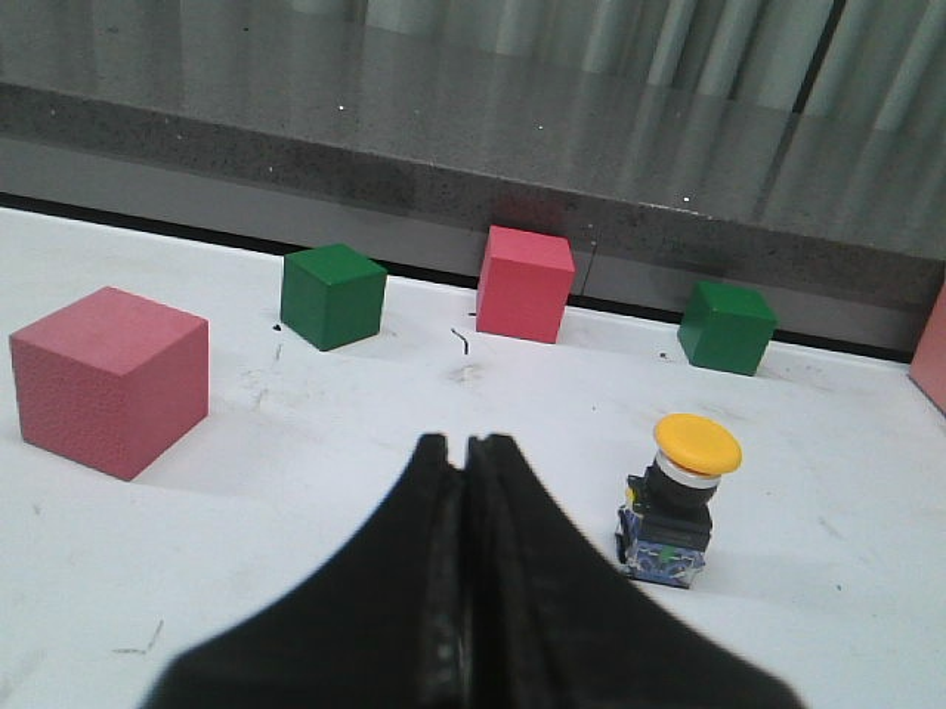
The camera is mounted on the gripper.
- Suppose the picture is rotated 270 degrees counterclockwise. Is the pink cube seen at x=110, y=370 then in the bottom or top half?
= top
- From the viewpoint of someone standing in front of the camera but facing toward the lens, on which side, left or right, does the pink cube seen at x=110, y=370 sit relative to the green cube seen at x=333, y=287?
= right
